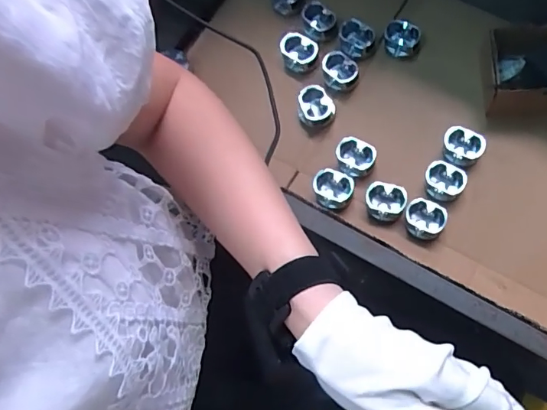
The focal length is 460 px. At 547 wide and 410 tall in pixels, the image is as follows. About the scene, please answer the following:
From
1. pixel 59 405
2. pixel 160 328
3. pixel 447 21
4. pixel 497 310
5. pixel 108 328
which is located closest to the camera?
pixel 59 405

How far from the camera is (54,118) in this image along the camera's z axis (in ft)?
0.746

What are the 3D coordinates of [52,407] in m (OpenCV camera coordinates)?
(-0.100, 0.095, 0.234)

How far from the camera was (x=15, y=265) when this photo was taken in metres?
0.235

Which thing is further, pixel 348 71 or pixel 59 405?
pixel 348 71

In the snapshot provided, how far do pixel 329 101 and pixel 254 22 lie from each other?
0.254m

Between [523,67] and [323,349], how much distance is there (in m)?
0.892

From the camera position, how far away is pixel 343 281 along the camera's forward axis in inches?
11.93

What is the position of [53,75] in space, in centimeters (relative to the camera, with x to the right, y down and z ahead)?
(-8.4, -5.0, 20.9)

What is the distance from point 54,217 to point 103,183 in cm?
3.5

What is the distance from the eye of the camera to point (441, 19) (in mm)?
986

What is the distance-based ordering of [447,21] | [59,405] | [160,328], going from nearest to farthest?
1. [59,405]
2. [160,328]
3. [447,21]

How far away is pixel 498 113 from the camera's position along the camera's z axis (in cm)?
89.2

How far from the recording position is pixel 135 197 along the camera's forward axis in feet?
1.042

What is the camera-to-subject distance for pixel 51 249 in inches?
9.82

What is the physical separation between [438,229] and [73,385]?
71.2 cm

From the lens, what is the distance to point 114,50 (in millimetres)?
256

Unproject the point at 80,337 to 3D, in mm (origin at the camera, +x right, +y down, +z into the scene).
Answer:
(-94, 68, 254)

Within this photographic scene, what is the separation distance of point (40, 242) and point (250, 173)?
14.4cm

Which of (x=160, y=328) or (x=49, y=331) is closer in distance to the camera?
(x=49, y=331)

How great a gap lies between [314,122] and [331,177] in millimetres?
132

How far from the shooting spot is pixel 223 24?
3.504 feet

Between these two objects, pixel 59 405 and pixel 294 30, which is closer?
pixel 59 405
